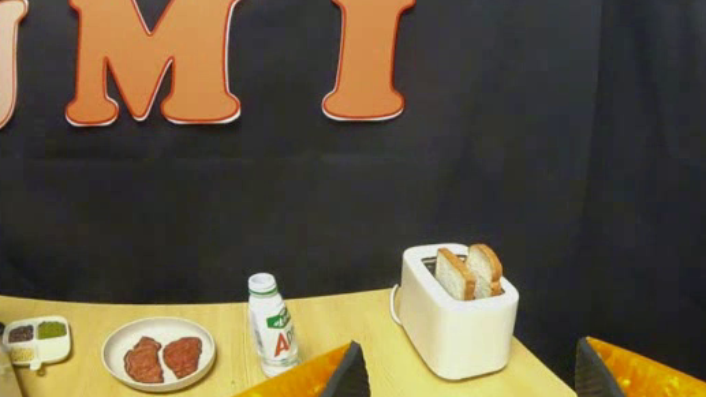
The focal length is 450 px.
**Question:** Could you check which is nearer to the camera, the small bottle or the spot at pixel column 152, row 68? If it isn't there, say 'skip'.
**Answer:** the small bottle

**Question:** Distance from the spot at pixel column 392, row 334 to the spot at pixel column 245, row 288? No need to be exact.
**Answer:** about 364 millimeters

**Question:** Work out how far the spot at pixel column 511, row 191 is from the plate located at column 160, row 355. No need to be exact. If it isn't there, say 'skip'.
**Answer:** about 827 millimeters

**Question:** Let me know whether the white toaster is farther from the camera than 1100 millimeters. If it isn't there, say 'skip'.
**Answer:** no

